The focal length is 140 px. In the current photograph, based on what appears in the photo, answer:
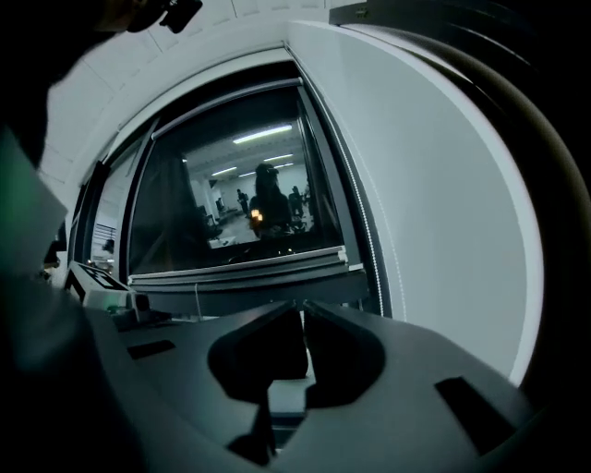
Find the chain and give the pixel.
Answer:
(367,230)

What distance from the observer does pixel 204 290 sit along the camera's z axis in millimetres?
318

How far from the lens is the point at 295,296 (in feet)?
1.00

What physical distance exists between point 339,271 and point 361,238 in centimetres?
8.8

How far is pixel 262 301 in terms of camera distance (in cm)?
30.7

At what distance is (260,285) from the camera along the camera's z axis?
305mm

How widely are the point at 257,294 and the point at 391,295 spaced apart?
0.982 feet

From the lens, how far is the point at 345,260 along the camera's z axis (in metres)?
0.30

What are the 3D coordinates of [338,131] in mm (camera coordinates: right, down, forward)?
(117, -288, 338)

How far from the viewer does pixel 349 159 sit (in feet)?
1.04

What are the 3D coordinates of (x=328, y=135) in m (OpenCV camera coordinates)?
(0.092, -0.289, 0.359)

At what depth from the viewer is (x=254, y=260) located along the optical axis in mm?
322

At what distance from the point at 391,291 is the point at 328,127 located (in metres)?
0.46

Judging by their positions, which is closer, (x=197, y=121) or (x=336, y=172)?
(x=336, y=172)

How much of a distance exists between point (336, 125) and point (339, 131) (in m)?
0.03

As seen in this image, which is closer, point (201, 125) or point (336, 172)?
point (336, 172)

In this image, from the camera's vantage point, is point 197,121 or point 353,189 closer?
point 353,189

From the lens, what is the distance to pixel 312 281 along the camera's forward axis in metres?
0.31
